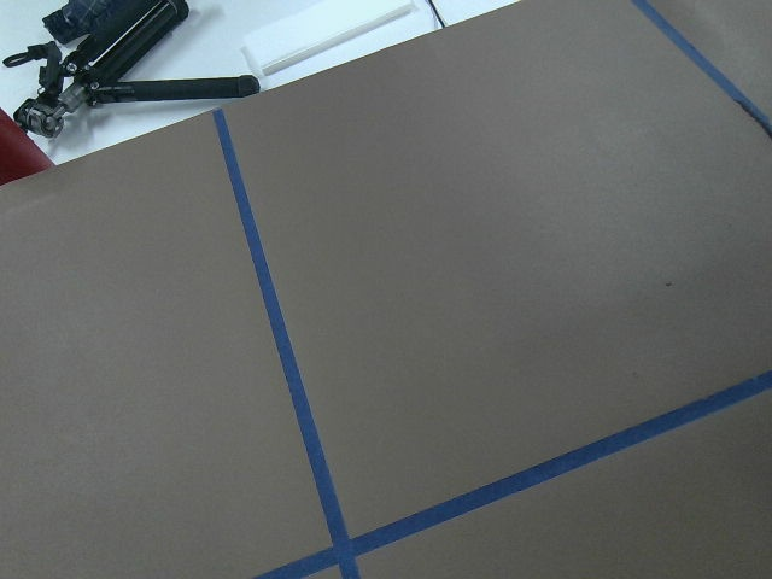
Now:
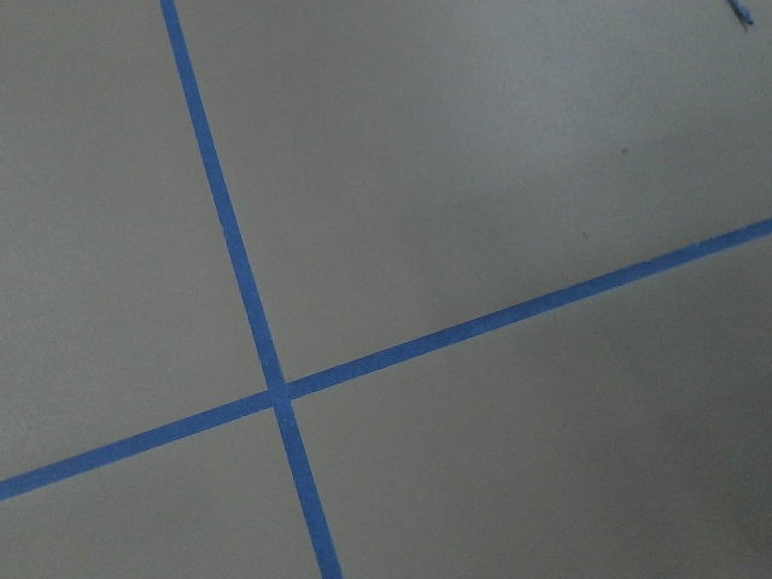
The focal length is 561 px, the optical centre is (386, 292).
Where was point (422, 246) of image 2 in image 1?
[475, 393]
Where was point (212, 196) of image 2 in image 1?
[279, 354]
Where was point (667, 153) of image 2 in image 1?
[714, 284]
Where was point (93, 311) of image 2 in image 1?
[175, 470]
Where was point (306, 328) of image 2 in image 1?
[368, 482]
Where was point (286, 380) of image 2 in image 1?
[351, 536]
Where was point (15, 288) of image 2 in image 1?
[109, 450]
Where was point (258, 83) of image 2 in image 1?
[317, 245]
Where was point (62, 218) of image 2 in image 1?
[149, 382]
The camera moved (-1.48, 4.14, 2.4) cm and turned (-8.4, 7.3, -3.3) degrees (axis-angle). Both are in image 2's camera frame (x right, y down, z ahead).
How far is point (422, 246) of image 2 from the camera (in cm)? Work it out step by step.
Match in image 1: (475, 393)
Lens distortion: small
Corrected for the turn = (475, 393) rotated by (8.4, -7.3, 3.3) degrees = (398, 312)
Disparity in y = 312 − 246 = 66 px
Pixels from centre = 312 − 292 = 20 px
Depth = (focal length × move down − pixels from centre × move ahead) ÷ disparity = (561 × 4.14 − 20 × 2.4) ÷ 66 = (2322.54 − 48) ÷ 66 = 2274.54 ÷ 66 = 34.5 cm
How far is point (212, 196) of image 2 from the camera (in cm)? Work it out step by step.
Match in image 1: (279, 354)
Lens distortion: small
Corrected for the turn = (279, 354) rotated by (8.4, -7.3, 3.3) degrees = (202, 264)
Disparity in y = 264 − 196 = 68 px
Pixels from centre = 264 − 292 = -28 px
Depth = (focal length × move down − pixels from centre × move ahead) ÷ disparity = (561 × 4.14 − (-28) × 2.4) ÷ 68 = (2322.54 − (-67.2)) ÷ 68 = 2389.74 ÷ 68 = 35.1 cm
